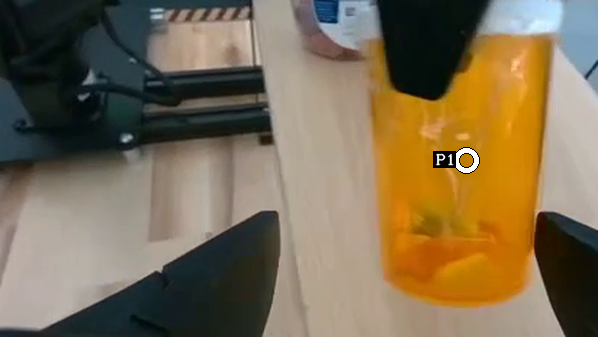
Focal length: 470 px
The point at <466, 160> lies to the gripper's right.
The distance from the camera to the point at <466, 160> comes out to 0.11 m.
